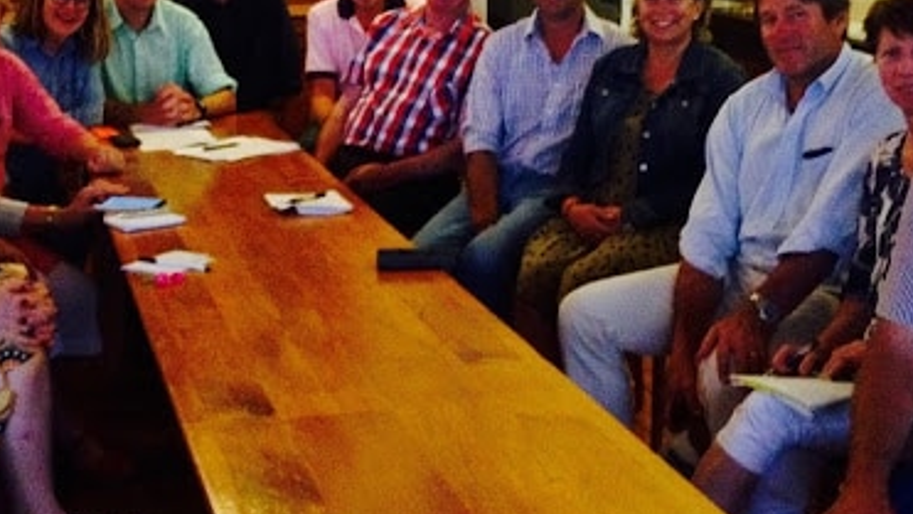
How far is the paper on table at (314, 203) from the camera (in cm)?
352.7
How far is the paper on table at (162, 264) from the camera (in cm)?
306.8
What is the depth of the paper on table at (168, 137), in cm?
443.8
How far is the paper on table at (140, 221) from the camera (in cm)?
340.5
